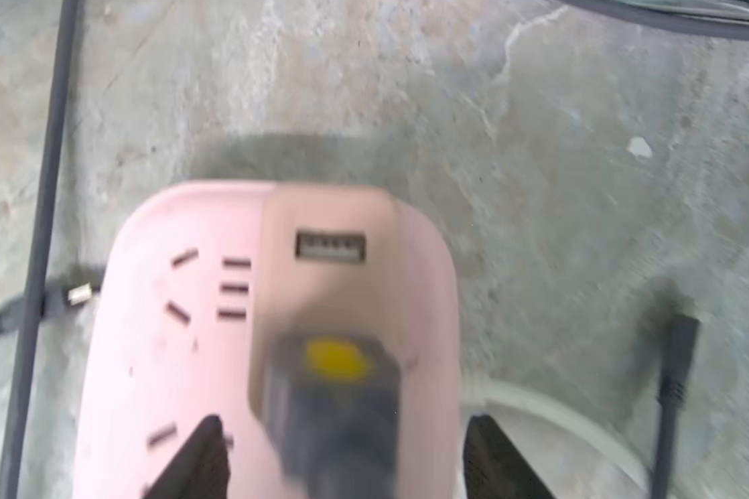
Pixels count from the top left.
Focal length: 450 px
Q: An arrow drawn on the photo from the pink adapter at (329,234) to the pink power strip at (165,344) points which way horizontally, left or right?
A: left
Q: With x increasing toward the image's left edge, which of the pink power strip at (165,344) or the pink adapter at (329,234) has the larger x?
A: the pink power strip
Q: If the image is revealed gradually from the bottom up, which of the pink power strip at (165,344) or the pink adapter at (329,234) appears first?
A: the pink power strip
